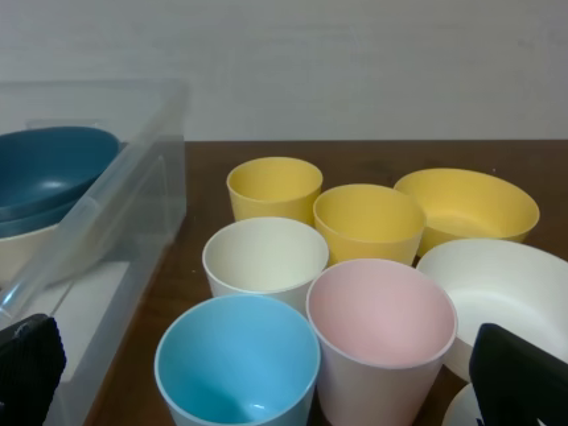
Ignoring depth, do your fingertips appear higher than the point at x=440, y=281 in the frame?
No.

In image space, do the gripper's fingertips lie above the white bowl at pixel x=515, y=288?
No.

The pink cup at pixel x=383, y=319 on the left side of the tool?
No.

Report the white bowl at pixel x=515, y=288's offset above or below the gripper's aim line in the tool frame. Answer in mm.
Down by 124 mm.

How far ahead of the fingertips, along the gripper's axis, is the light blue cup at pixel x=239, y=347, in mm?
115 mm.

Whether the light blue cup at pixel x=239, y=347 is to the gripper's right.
No.

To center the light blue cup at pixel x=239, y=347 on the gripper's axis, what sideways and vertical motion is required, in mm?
Left by 12 mm, then down by 108 mm.

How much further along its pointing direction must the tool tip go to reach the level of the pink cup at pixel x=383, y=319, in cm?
13.5 cm.

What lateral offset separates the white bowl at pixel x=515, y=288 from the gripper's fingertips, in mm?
Right by 192 mm.

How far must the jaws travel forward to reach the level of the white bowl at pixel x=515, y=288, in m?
0.195 m.

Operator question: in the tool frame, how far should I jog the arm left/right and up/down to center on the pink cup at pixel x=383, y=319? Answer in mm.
Right by 74 mm, then down by 104 mm.

